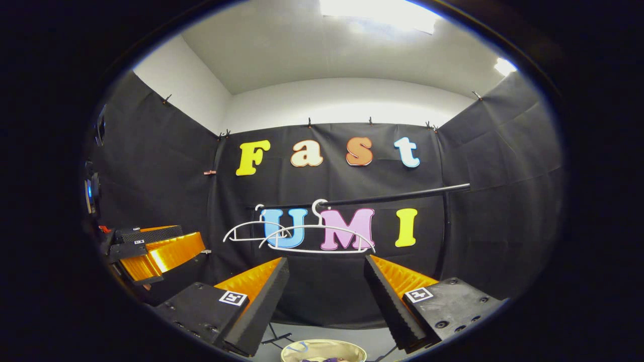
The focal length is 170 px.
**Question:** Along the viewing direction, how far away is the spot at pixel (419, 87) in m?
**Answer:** approximately 1.812 m

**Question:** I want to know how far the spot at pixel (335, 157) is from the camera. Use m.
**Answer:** approximately 1.103 m

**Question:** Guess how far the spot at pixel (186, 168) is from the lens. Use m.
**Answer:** approximately 0.816 m

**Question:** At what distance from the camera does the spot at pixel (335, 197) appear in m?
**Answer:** approximately 1.017 m

